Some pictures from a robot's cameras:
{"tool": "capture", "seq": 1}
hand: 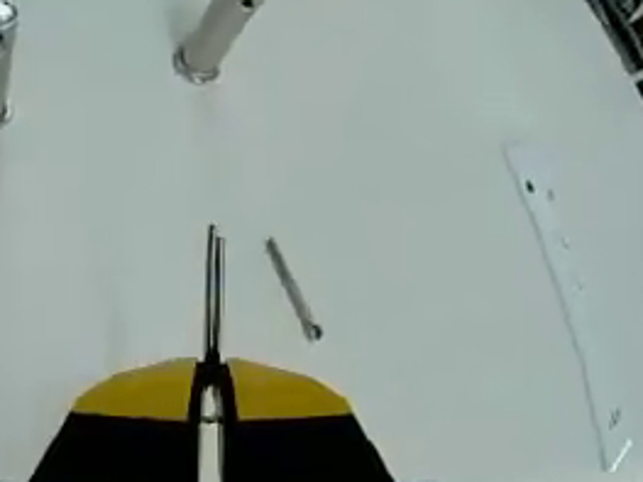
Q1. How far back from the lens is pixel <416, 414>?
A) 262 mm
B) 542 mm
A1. A) 262 mm

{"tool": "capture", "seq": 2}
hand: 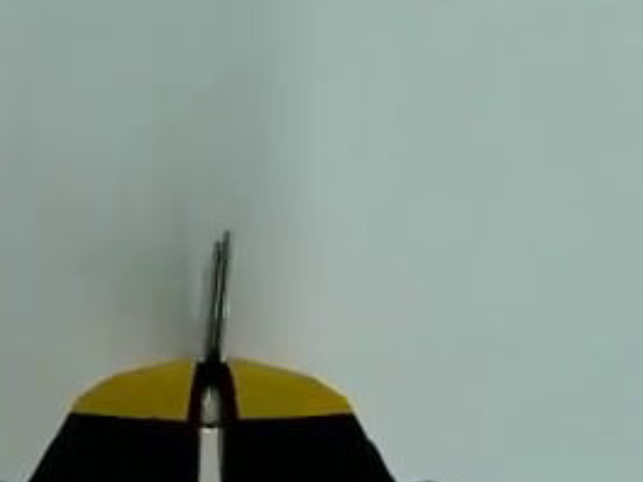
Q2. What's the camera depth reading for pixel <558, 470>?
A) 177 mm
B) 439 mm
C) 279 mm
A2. A) 177 mm

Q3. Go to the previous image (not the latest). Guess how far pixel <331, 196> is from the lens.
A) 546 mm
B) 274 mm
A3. B) 274 mm

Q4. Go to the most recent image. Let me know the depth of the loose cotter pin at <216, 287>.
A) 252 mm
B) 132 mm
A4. B) 132 mm

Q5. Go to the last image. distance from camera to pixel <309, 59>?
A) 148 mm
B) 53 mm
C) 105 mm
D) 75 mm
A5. A) 148 mm

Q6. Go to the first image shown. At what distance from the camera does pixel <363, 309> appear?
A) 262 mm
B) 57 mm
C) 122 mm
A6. A) 262 mm

